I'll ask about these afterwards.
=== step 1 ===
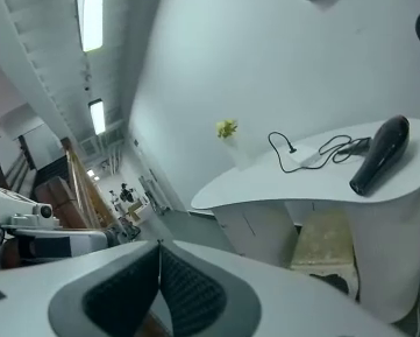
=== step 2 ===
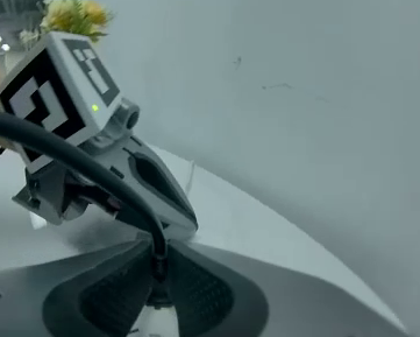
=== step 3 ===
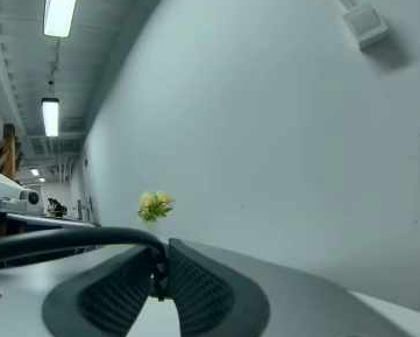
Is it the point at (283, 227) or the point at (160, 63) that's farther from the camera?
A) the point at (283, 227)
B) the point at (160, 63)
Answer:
B
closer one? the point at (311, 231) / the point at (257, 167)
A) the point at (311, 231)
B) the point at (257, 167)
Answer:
A
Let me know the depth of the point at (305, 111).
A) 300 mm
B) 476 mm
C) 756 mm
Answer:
B
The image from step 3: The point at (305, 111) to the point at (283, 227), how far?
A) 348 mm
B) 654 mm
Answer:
A
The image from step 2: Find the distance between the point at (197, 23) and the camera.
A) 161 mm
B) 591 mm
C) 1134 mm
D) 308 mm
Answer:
D
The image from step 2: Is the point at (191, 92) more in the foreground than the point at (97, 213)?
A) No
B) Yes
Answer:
A
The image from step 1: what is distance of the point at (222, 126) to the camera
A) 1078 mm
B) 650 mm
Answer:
A
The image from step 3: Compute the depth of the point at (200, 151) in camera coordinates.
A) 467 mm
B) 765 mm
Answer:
B
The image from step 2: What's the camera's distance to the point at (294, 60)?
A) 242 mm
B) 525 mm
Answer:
A
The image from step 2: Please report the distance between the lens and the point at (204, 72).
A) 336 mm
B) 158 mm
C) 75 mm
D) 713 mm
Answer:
A
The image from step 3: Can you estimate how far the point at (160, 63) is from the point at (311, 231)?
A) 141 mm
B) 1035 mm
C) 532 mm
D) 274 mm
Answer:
B
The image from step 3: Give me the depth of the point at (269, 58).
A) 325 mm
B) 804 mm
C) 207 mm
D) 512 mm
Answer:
D
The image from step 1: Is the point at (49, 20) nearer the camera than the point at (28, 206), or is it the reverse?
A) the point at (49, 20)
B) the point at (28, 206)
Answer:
B
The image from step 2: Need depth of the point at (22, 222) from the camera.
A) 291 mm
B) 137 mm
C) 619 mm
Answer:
B
